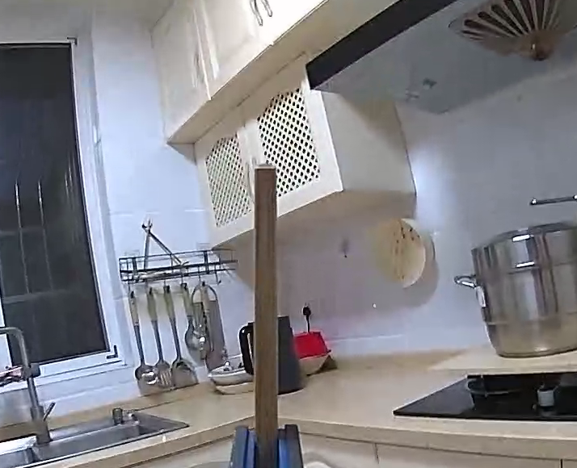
please estimate depth for the spot at (189, 154)
=> 6.5 feet
camera to the spot at (541, 17) distance pls
=> 2.9 feet
distance from camera to the spot at (190, 240)?
=> 6.1 feet
Camera-to-spot at (422, 224) range?
=> 5.0 feet
what is distance of the spot at (111, 305) to the camera
=> 5.5 feet
Can you tell how far the spot at (62, 67) is from the camera?
=> 6.0 feet
I want to know how far the spot at (189, 328) is from the camera.
=> 5.8 feet
Can you estimate how far the spot at (111, 305) is from the spot at (190, 240)?
=> 1.3 feet
